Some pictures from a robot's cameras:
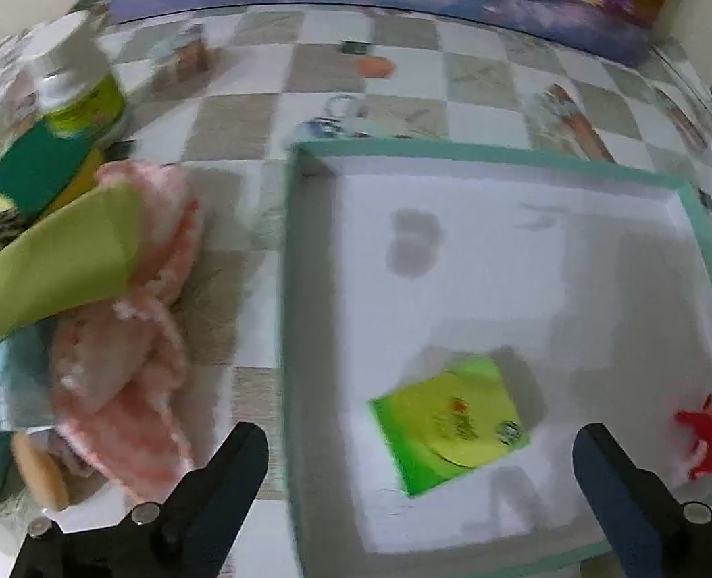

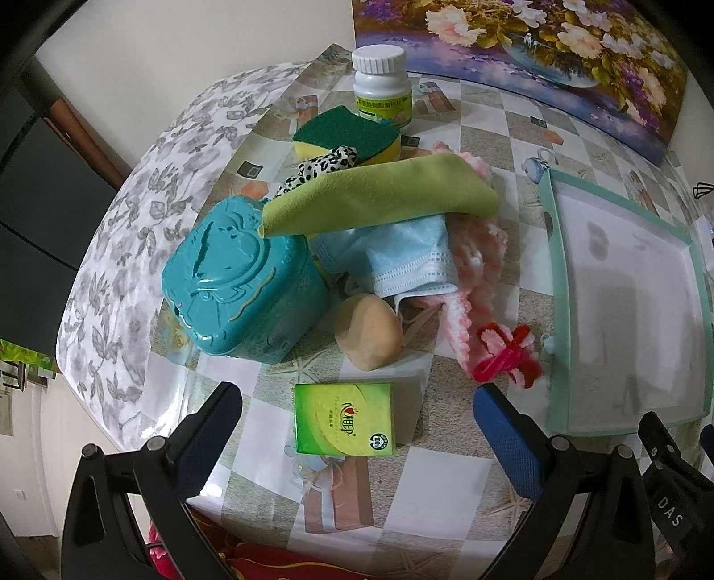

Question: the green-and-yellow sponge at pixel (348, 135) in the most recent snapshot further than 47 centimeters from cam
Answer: Nope.

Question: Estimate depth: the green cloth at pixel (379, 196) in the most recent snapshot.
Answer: 13.4 centimeters.

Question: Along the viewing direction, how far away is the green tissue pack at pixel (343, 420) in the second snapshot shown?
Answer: 16.4 centimeters.

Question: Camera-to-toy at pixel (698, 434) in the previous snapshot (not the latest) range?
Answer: 18.7 centimeters.

